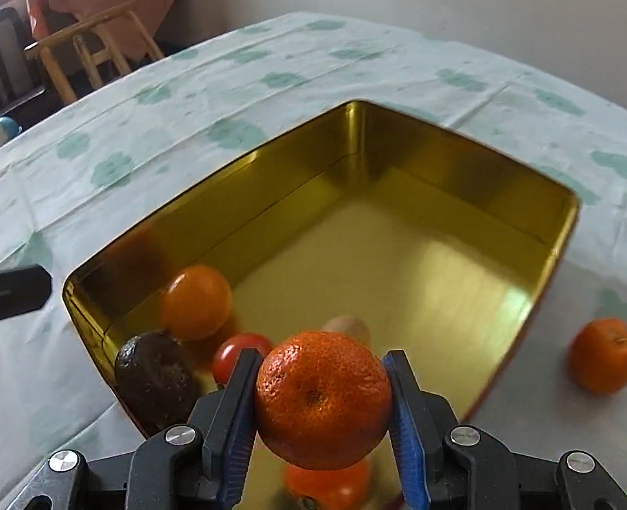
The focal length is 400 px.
**Question:** If I'm looking through this camera, how far away is the surface at <185, 295>? Tell me briefly.
**Answer:** The surface at <185, 295> sits 181 mm from the camera.

**Question:** If I'm looking through this camera, how far away is the surface at <166, 81>? Tell me briefly.
**Answer:** The surface at <166, 81> sits 463 mm from the camera.

**Question:** If I'm looking through this camera, how far away is the surface at <263, 259>? Tell me briefly.
**Answer:** The surface at <263, 259> sits 237 mm from the camera.

